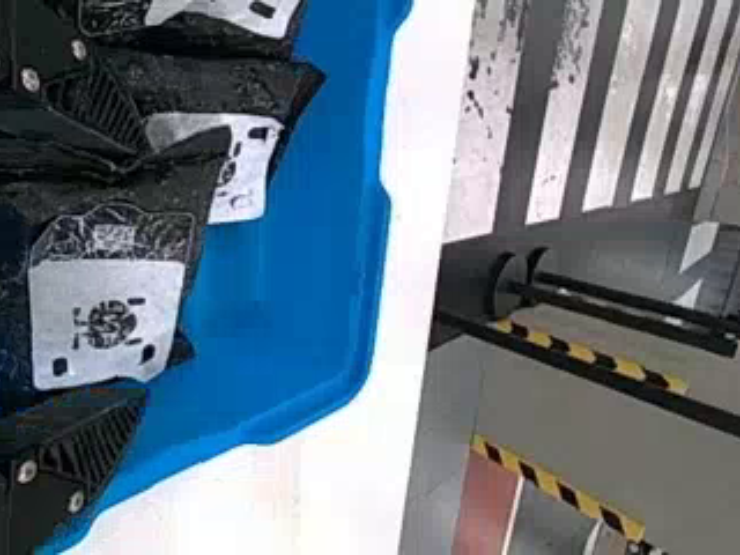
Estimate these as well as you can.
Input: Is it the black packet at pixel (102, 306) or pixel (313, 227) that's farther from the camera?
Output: pixel (313, 227)
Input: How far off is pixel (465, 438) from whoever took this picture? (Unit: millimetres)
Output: 2596 millimetres
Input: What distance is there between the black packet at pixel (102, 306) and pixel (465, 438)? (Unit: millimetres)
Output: 2604 millimetres
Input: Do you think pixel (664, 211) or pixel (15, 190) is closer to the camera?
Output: pixel (15, 190)
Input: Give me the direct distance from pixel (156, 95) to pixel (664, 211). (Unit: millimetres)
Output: 5242 millimetres
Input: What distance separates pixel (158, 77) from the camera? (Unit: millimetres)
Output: 178 millimetres
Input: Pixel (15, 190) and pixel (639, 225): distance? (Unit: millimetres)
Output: 4557 millimetres
